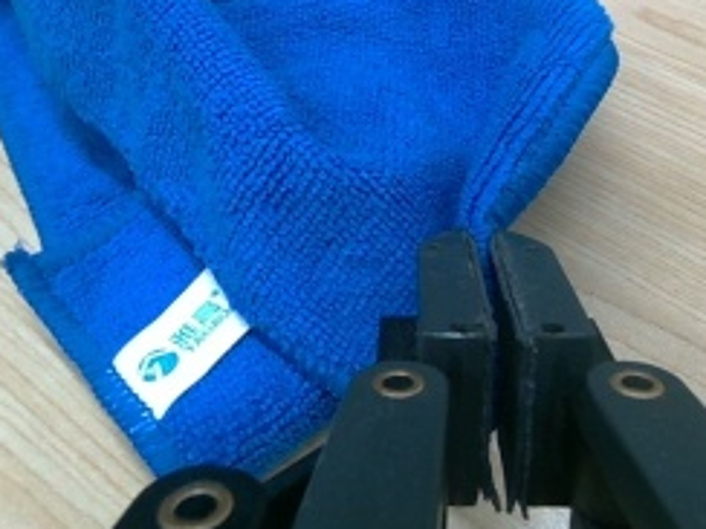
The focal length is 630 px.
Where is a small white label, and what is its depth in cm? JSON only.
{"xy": [177, 339], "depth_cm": 12.5}
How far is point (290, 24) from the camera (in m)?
0.190
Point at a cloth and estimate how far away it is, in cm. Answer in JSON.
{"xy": [244, 143], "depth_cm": 12.4}
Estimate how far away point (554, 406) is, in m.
0.076
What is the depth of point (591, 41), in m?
0.142
